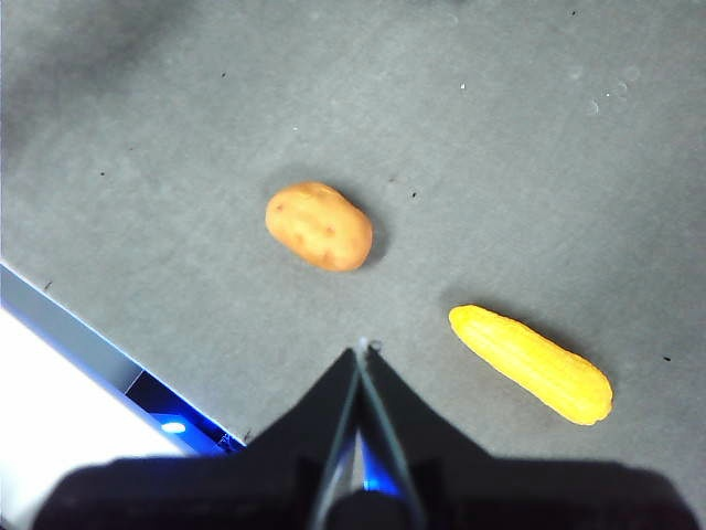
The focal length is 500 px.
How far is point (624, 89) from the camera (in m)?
0.459
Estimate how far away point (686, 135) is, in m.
0.448
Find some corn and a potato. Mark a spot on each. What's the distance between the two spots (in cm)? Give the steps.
Corn: at (531, 366), depth ≈ 37.1 cm
Potato: at (320, 228), depth ≈ 38.3 cm
Gap across the image ≈ 18.9 cm
Depth gap = 38.3 − 37.1 = 1.2 cm
Total distance = √(gap across the image² + depth gap²) = √(18.9² + 1.2²) = 18.9 cm
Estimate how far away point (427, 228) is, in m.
0.437
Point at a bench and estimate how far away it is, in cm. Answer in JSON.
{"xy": [496, 133], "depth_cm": 45.3}
